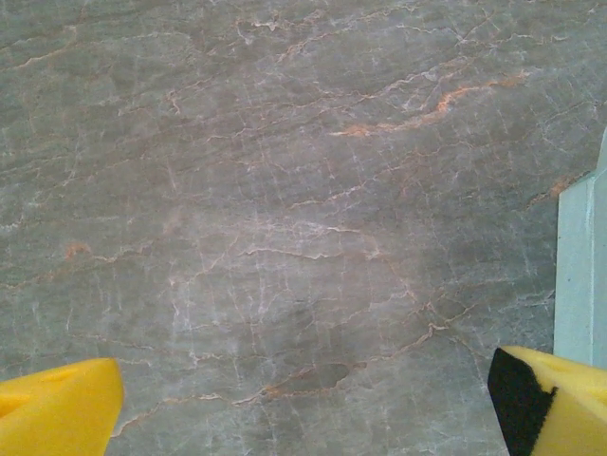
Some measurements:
Distance of the point at <455, 360> from the lens? No need to be exact. Answer: It's 27 cm away.
How far away from the viewer does the point at <253, 232> sit? No need to be exact. Answer: 29 cm.
What's the depth to the point at <511, 101>? No need to be exact. Answer: Around 31 cm.
What's the distance to the point at <153, 140> from the camera position? No need to be exact. Answer: Depth: 30 cm.
